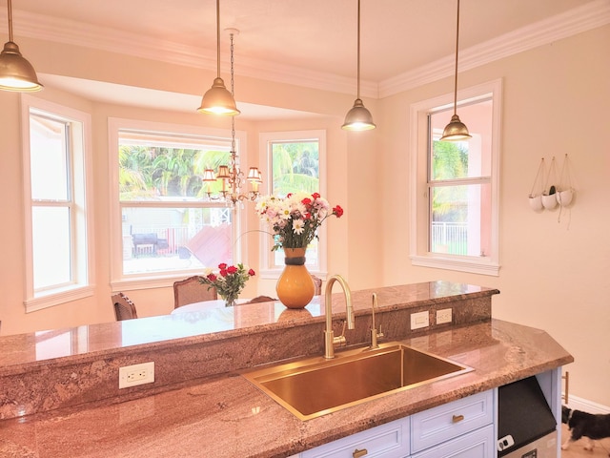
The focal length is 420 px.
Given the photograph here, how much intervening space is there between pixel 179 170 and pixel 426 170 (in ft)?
8.63

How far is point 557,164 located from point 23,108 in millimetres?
4076

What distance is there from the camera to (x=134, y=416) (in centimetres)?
128

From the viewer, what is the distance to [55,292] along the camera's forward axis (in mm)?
3561

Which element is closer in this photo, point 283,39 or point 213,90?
point 213,90

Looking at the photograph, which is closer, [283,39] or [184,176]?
[283,39]

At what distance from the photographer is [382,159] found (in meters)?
4.75

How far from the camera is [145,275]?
4309 millimetres

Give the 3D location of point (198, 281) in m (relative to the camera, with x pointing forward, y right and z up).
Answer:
(3.43, -0.87, -0.43)

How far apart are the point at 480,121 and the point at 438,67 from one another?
68 cm

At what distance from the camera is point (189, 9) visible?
9.66ft

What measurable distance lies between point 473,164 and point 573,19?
1.35 m

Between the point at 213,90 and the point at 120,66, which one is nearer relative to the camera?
the point at 213,90

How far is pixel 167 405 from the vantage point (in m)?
1.35

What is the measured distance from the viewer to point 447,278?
4.08 m

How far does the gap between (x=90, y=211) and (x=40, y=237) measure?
48 cm

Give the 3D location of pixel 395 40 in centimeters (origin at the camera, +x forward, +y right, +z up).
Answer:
(352, 75, 158)

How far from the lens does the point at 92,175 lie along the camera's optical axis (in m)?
3.93

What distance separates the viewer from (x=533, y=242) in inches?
131

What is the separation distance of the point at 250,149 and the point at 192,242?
124 cm

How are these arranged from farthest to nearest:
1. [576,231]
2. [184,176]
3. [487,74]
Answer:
[184,176], [487,74], [576,231]

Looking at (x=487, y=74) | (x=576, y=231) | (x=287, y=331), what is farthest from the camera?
(x=487, y=74)

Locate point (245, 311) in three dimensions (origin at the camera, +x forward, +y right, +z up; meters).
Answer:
(1.92, -0.27, -0.38)
